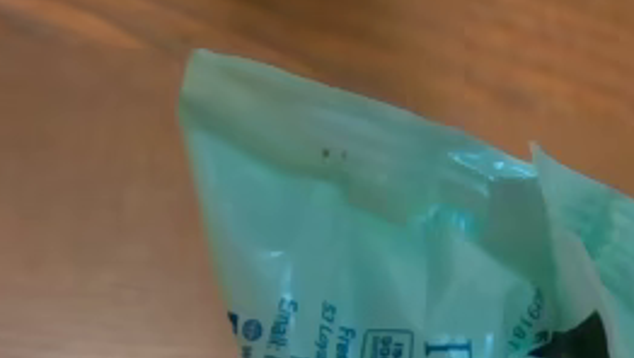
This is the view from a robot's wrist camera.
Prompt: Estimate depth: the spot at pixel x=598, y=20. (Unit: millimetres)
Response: 406mm from the camera.

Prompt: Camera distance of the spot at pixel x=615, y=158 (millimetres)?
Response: It's roughly 402mm from the lens.

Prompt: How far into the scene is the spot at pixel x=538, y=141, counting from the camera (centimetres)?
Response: Its depth is about 39.7cm.

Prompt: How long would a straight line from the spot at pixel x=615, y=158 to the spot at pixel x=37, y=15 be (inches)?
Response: Just about 11.1in.

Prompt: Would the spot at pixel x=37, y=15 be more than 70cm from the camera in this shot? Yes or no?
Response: no

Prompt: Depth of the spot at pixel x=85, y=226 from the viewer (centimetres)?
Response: About 36.7cm.

